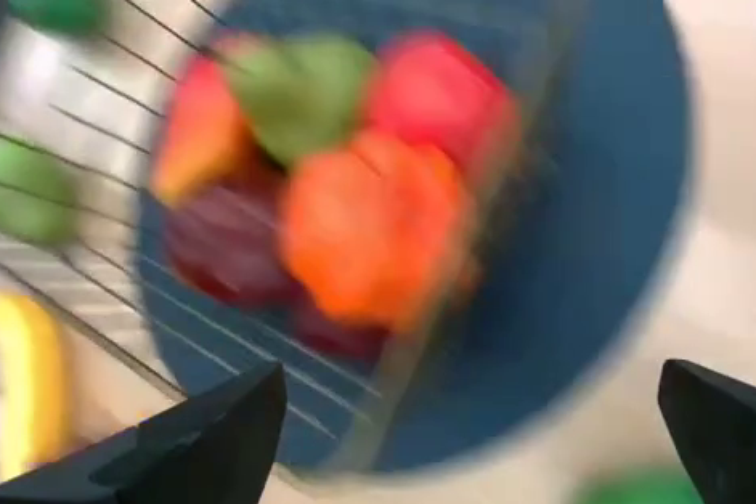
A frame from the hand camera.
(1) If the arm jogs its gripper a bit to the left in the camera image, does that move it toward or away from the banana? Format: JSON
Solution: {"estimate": "toward"}
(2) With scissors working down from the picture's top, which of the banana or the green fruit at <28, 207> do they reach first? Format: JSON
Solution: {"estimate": "the green fruit"}
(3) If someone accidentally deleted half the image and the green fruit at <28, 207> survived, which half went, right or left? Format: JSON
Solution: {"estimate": "right"}
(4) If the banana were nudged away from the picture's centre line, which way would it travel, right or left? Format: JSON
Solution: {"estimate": "left"}
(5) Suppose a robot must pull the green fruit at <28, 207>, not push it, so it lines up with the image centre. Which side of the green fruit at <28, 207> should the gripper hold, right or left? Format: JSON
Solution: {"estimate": "right"}
